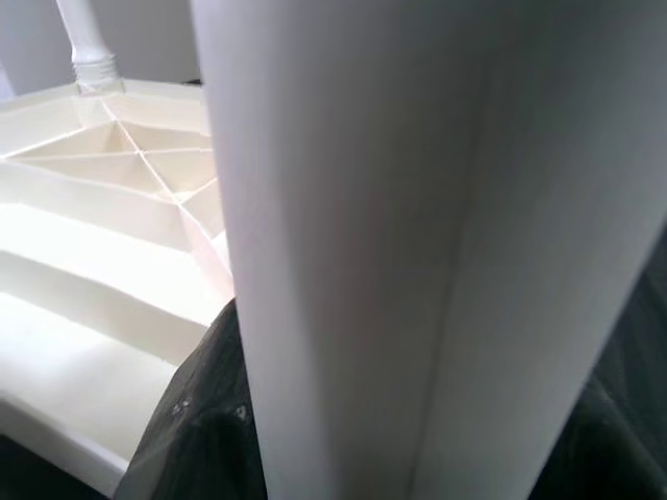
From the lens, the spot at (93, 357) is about 17.3 centimetres away.
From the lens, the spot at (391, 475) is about 5.8 centimetres away.
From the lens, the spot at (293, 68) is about 4.6 centimetres away.
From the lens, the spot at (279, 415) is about 5.9 centimetres away.
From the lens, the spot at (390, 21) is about 4.1 centimetres away.
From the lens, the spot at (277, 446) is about 6.1 centimetres away.
